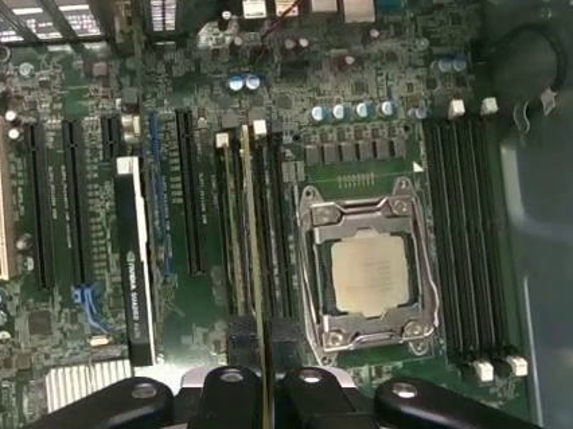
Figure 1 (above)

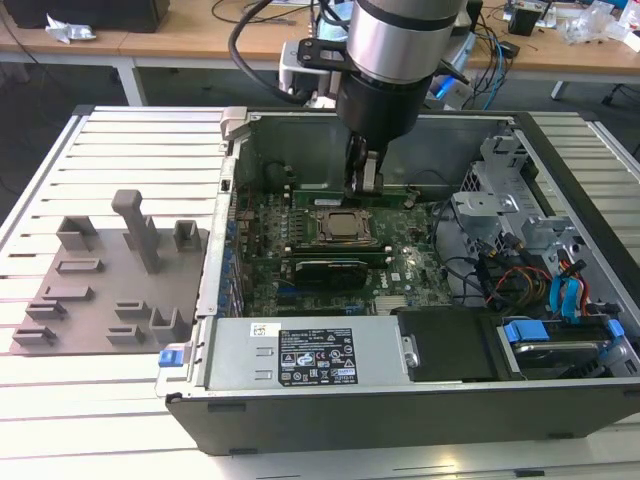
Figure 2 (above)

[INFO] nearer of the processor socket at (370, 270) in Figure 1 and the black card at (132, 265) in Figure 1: The black card.
